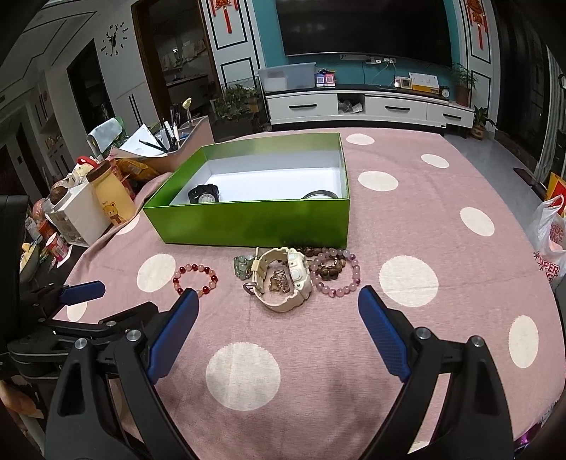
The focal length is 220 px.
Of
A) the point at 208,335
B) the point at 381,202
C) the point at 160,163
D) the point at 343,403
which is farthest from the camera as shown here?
the point at 160,163

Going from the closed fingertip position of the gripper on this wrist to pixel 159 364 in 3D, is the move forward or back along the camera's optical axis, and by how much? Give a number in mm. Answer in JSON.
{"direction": "back", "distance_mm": 68}

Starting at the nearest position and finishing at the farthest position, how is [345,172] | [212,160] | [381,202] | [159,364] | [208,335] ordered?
1. [159,364]
2. [208,335]
3. [345,172]
4. [381,202]
5. [212,160]

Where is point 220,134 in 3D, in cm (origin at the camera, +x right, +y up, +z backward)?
(-51.1, 83.2, -171.9)

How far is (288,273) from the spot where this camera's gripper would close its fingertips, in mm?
114

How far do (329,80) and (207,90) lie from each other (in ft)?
8.79

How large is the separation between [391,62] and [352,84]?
0.47 m

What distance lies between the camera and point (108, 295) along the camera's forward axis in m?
0.25

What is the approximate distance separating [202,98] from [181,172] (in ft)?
12.09

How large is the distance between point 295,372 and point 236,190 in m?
0.32

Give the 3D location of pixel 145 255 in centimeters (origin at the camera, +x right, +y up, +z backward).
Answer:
(-21.8, -4.1, -30.3)

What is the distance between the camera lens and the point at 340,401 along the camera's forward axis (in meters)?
0.13

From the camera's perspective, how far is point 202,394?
15.1 centimetres

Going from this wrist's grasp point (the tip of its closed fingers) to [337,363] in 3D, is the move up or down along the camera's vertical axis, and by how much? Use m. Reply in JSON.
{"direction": "down", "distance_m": 0.081}

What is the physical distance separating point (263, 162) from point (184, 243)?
215 millimetres

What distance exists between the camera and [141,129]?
19.51 inches

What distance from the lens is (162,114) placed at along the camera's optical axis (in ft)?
6.93

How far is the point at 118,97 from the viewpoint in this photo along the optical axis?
73.36 inches

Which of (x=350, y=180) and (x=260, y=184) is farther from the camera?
(x=260, y=184)

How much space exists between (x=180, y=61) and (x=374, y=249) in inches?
176.23

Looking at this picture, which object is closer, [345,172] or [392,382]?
[392,382]

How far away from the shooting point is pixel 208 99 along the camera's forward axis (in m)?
3.24

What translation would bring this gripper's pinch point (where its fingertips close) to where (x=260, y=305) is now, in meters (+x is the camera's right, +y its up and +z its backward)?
(-0.021, -0.042, -0.088)

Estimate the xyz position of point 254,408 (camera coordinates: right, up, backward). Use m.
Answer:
(-0.021, -0.153, -0.140)

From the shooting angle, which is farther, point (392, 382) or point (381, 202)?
point (381, 202)

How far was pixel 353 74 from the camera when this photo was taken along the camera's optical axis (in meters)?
1.57

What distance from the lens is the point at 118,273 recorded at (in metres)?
0.28
